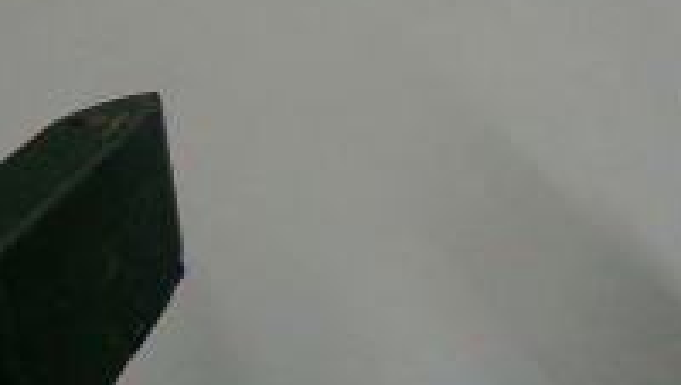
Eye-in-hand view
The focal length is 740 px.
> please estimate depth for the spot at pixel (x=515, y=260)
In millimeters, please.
I'd estimate 147 mm.
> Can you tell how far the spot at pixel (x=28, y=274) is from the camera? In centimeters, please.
I'd estimate 7.1 cm.
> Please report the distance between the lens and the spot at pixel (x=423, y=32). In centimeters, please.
18.1 cm from the camera.
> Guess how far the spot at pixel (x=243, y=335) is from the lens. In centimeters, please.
Approximately 16.1 cm.
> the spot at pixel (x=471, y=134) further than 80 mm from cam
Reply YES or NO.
YES
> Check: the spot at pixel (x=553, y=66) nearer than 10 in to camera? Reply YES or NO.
YES
